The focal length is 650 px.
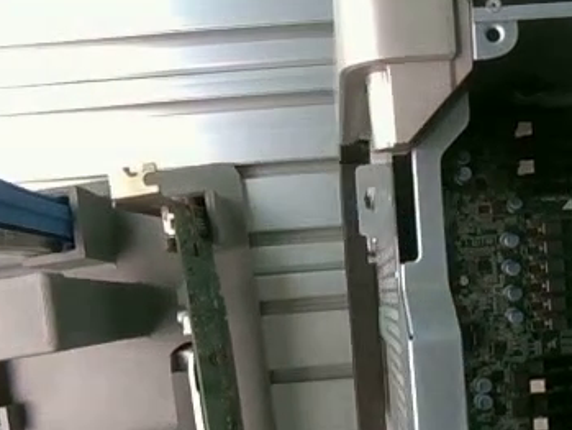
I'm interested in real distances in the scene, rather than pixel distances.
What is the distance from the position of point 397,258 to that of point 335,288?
0.152m

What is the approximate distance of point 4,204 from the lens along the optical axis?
10.93 inches

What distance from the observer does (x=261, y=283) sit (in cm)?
37.3

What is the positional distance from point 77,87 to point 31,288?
0.628ft

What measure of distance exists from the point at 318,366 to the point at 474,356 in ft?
0.289

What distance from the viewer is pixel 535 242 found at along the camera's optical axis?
0.343 metres

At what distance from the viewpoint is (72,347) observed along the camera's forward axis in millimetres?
253

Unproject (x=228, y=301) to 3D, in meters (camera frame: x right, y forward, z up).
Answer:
(-0.032, 0.367, -0.049)

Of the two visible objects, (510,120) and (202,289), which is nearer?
(202,289)

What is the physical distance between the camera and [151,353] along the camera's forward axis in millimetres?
364

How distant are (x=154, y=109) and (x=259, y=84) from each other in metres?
0.062

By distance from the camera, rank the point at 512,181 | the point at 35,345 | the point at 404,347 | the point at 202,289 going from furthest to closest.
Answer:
the point at 512,181 → the point at 202,289 → the point at 35,345 → the point at 404,347

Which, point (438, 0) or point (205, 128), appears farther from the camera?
point (205, 128)

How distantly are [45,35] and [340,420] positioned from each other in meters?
0.281

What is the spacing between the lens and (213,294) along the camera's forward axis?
1.089ft

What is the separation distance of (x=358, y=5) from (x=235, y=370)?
0.209m

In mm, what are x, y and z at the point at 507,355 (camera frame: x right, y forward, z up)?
(120, 337, -76)

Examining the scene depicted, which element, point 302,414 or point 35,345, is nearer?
point 35,345

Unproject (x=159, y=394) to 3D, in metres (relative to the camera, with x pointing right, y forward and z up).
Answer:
(-0.071, 0.361, -0.101)

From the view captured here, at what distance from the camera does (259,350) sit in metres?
0.364

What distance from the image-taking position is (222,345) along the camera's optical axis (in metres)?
0.330

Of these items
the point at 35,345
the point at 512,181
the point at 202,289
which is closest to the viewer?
the point at 35,345

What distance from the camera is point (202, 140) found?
1.265 feet
